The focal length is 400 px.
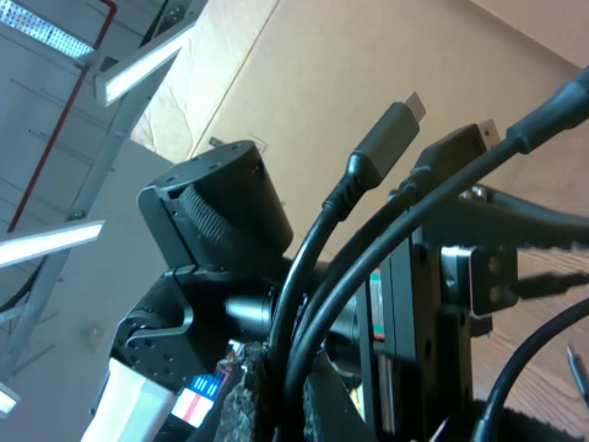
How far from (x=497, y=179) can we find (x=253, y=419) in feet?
3.29

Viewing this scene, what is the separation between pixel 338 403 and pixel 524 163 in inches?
39.01

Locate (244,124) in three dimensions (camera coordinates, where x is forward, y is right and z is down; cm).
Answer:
(96.0, -11.9, -23.2)

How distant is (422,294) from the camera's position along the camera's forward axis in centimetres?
16.3

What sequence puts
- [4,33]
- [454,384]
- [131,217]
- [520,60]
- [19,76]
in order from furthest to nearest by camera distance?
[131,217] → [19,76] → [4,33] → [520,60] → [454,384]

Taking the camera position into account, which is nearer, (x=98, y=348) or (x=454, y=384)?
(x=454, y=384)

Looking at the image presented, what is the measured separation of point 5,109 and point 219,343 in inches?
161.11

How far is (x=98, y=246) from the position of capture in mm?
4136

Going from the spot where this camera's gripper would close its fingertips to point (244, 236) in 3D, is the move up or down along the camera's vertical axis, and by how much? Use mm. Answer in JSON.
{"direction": "up", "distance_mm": 27}

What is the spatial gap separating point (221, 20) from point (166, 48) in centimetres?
275.5

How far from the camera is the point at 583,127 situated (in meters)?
0.75

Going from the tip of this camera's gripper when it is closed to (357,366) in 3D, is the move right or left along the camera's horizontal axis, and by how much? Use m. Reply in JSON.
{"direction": "right", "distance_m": 0.029}

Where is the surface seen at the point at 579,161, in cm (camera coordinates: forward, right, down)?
(70.5, 51.3, -10.7)

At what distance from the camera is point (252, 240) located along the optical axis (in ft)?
0.68

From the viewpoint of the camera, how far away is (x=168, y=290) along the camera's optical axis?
0.782 ft

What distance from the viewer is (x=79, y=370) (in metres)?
4.28

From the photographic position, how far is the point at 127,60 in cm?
318.9

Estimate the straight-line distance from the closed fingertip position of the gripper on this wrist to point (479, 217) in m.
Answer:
0.09

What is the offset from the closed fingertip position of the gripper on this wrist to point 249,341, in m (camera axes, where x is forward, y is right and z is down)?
(0.140, -0.027, 0.037)

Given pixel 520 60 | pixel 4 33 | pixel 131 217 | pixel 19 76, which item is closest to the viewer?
pixel 520 60

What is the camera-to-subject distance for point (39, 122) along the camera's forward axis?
367.1cm

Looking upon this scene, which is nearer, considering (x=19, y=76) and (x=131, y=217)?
(x=19, y=76)

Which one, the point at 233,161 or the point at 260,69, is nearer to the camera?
the point at 233,161

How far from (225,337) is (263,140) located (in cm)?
76.2

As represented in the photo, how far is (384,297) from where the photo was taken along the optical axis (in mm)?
165

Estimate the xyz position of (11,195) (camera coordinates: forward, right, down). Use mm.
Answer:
(3725, -2653, -236)

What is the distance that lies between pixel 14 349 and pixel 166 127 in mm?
4353
